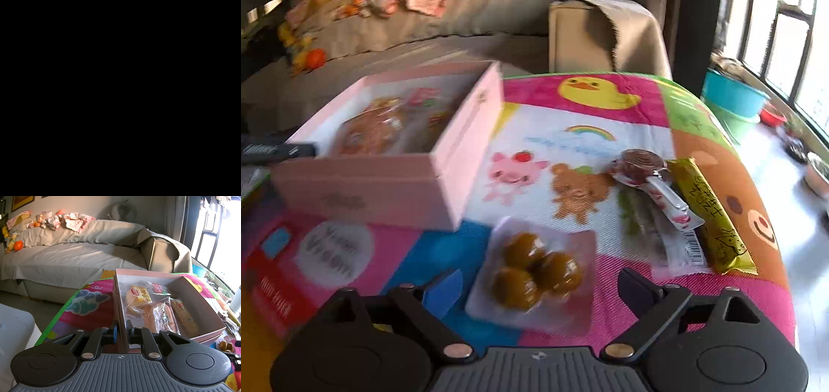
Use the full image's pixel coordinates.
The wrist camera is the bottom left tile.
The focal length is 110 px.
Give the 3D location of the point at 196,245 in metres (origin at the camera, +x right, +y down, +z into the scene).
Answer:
(2.346, -1.547, 2.667)

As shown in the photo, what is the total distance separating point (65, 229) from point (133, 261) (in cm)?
92.3

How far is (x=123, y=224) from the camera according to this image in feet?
3.380

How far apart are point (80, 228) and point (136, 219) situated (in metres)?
0.656

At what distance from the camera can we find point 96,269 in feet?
2.149

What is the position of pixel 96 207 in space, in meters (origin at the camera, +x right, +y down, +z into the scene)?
(-0.300, -1.087, 1.058)

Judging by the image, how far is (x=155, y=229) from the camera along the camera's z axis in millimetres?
1057

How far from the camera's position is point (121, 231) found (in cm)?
104.2

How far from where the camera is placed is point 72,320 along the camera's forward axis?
200 millimetres

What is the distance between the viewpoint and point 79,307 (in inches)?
9.04

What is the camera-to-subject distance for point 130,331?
102 mm

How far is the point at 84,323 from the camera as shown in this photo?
20.1 centimetres

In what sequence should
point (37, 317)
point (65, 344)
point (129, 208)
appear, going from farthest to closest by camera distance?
point (129, 208)
point (37, 317)
point (65, 344)

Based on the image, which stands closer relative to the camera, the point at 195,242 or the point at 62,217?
the point at 62,217

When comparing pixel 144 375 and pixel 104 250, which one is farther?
pixel 104 250

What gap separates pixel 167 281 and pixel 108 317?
18.1cm

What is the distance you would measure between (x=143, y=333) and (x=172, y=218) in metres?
1.130
